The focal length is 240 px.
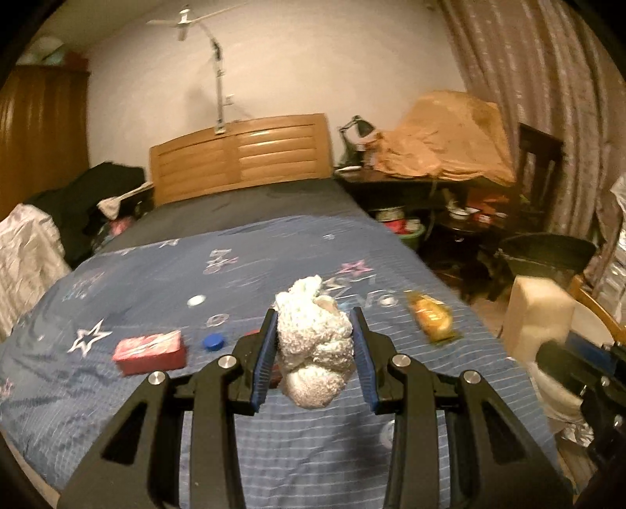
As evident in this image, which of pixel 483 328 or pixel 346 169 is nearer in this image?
pixel 483 328

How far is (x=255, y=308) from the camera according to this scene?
1.476ft

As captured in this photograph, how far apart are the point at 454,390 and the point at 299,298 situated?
91 mm

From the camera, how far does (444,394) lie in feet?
0.211

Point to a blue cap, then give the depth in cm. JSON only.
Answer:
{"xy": [213, 342], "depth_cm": 35.3}

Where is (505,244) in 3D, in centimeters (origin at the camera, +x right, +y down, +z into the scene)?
(77.0, -5.9, 75.1)

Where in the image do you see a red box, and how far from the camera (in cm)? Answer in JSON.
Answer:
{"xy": [151, 351], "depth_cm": 29.6}

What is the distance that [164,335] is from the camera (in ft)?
1.091

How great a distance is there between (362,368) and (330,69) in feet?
6.903

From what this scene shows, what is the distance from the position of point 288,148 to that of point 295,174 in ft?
0.702

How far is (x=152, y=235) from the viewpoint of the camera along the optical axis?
3.403 feet

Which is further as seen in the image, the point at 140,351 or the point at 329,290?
the point at 329,290

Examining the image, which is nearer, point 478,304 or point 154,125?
point 478,304

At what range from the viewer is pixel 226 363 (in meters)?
0.079

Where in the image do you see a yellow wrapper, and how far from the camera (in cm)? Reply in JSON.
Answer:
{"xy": [430, 319], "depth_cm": 32.1}

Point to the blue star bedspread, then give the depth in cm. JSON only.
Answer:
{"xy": [157, 274], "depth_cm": 62.5}

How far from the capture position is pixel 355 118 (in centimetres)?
142.3

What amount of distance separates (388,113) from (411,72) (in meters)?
0.495

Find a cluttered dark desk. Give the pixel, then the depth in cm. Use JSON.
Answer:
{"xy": [430, 188], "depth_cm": 118.9}

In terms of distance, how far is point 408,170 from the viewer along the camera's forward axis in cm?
129.5

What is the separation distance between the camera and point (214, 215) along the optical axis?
1.189 metres

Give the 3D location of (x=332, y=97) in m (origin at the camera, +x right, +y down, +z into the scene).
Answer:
(0.137, -1.285, 1.602)

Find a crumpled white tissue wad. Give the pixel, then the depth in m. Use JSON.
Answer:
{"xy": [313, 349], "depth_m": 0.111}
